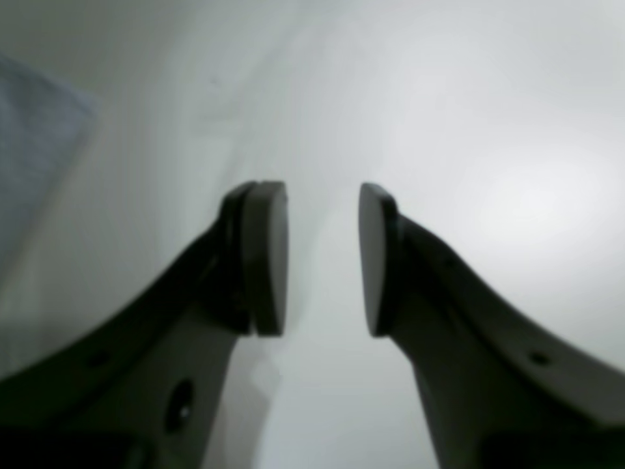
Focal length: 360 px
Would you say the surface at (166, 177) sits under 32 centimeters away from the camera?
yes
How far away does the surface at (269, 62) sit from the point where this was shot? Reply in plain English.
The distance between the lens and the surface at (269, 62) is 26.5 centimeters.
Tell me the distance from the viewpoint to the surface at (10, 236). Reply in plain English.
Seen from the camera, the surface at (10, 236) lies at a depth of 22.6 centimeters.
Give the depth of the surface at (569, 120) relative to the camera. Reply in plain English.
The surface at (569, 120) is at a depth of 29.3 centimeters.
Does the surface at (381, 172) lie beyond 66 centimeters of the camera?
no
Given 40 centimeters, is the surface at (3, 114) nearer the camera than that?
yes
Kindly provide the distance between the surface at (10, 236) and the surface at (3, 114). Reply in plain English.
A string stretched from the surface at (10, 236) to the surface at (3, 114) would measure 7.7 centimeters.
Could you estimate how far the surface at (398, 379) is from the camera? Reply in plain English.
Along the camera's viewing axis, the surface at (398, 379) is 24.7 centimeters out.
